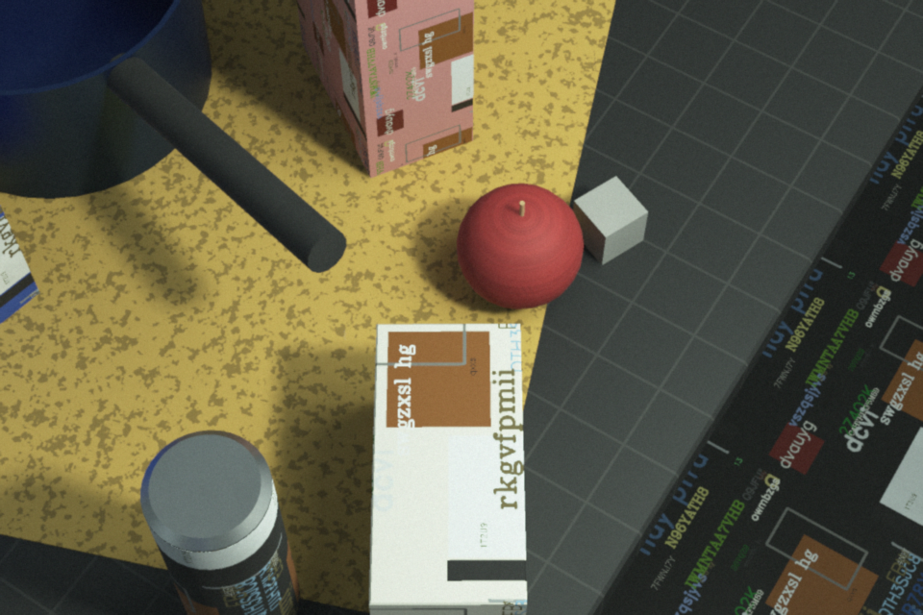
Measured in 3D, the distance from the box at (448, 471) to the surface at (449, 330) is 7 cm.
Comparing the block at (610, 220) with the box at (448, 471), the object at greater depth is the block.
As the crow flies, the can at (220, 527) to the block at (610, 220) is 29 cm.
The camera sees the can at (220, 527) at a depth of 64 cm.
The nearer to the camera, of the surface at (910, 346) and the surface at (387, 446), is the surface at (387, 446).
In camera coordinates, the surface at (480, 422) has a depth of 72 cm.
